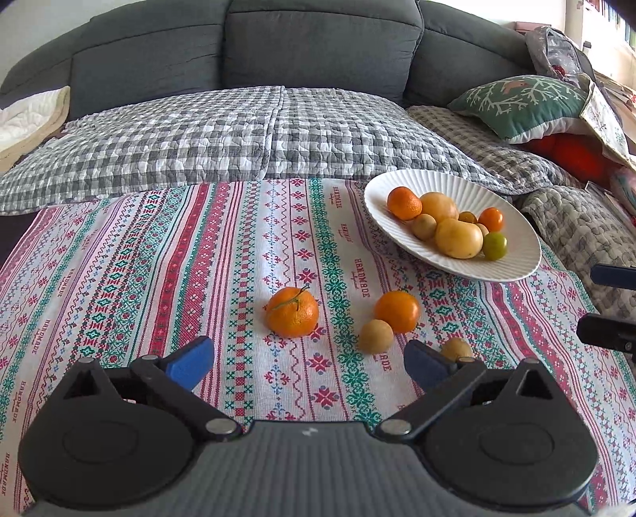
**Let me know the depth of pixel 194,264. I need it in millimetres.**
266 mm or so.

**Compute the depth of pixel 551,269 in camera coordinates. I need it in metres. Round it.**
I'd estimate 0.29 m.

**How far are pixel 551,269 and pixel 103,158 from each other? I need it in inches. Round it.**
The distance is about 26 in.

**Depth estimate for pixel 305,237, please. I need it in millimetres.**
Depth: 306 mm.

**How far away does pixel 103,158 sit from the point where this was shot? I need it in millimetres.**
Estimated at 359 mm.

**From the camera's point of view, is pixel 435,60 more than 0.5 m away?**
Yep.

